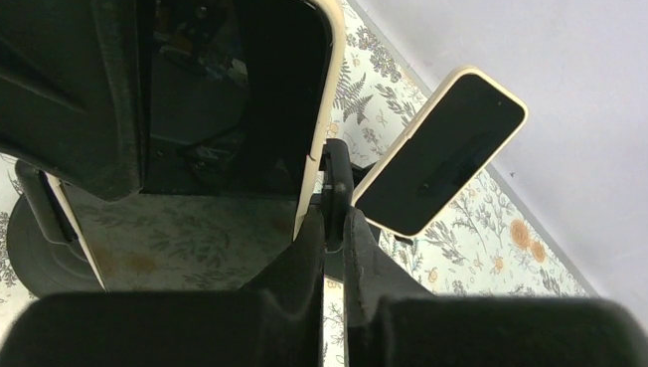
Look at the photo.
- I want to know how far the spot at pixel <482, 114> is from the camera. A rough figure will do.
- Somewhere near 32 centimetres.
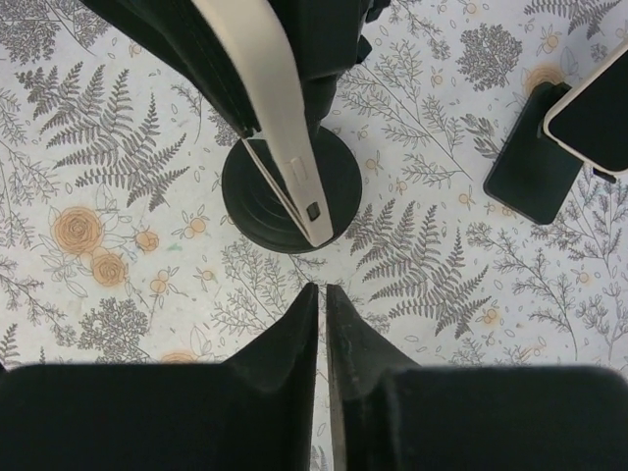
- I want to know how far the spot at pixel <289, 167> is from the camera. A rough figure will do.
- Somewhere near 12 centimetres.
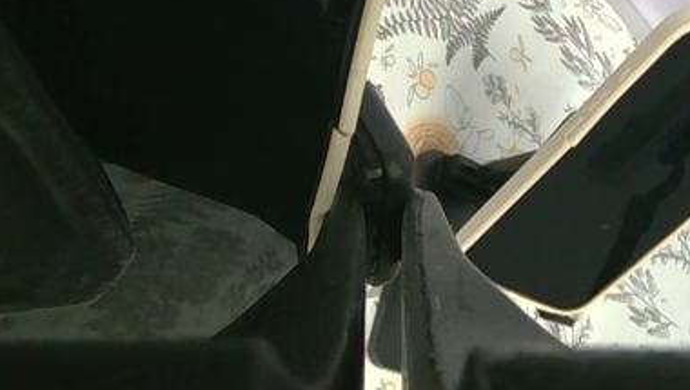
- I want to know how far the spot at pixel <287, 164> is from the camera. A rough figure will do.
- Somewhere near 12 centimetres.
